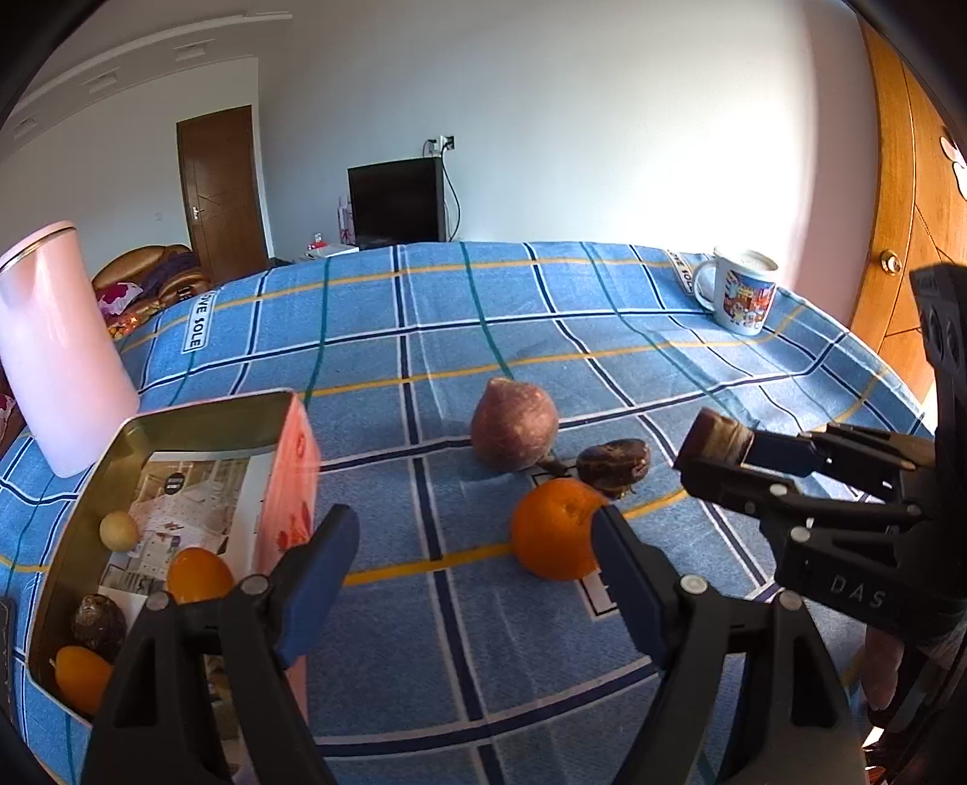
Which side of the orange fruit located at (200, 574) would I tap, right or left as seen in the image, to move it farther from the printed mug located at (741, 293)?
Right.
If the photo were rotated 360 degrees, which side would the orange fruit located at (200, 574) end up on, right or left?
Left.
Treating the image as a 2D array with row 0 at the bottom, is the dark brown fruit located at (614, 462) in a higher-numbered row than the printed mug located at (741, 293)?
No.
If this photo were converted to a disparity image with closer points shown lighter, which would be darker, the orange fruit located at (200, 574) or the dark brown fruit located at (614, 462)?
The dark brown fruit.
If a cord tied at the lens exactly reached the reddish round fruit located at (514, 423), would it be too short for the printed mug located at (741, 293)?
Yes.
